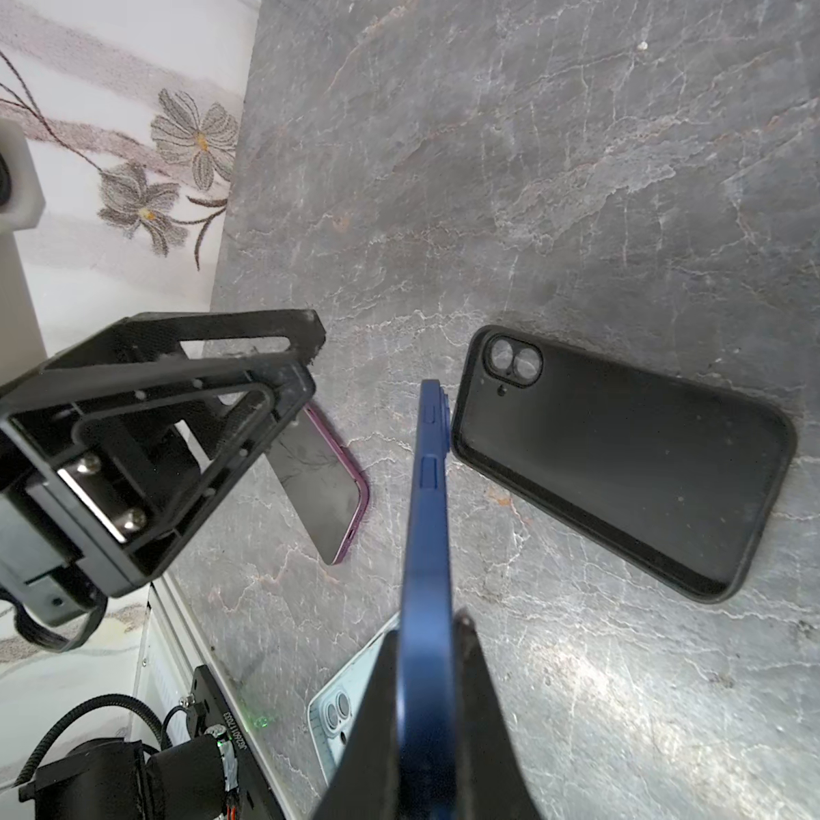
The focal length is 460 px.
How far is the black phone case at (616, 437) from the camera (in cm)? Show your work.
Actual size: about 7.3 cm
Opposite edges: (581, 532), (642, 370)
Apparent size = sqrt((642 - 581)^2 + (532 - 370)^2) = 173 px
Depth = focal length * actual size / apparent size = 460 * 7.3 / 173 = 19.4 cm
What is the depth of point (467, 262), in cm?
28.2
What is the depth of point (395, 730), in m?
0.065
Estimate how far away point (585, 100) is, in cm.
23.3
